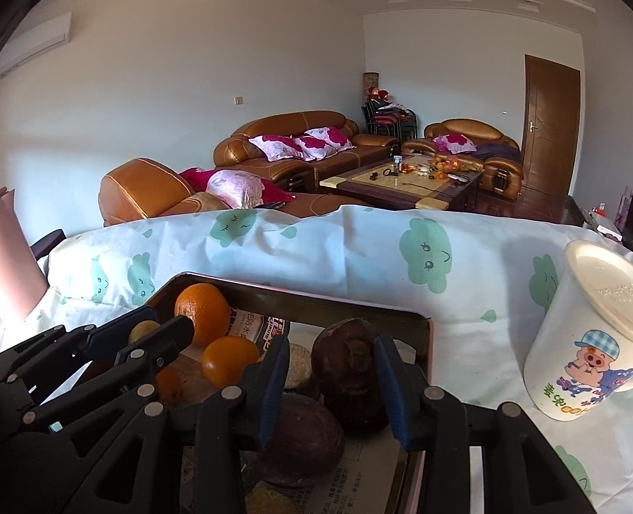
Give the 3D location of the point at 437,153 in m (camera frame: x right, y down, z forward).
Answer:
(1.440, -1.279, 2.821)

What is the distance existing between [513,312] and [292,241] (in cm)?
19.5

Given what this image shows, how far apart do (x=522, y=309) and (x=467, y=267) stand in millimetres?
62

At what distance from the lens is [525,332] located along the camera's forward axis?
0.528 ft

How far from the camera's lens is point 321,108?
3.301 m

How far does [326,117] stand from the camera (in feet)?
10.114

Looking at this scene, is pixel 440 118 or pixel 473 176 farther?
pixel 440 118

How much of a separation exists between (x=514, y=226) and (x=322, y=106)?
3706 millimetres

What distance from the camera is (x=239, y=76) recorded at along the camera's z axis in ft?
7.498

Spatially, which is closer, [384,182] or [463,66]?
[384,182]

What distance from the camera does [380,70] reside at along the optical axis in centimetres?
355.0

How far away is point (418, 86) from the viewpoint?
332.6cm

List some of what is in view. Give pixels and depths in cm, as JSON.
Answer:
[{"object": "dark brown fruit", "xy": [349, 373], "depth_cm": 10.9}]

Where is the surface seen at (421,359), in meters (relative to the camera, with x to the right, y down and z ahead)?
(0.066, 0.064, 0.149)

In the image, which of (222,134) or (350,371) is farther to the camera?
(222,134)

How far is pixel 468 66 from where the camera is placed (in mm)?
2682

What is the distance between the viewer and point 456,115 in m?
3.201

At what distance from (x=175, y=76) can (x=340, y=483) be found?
279.7cm
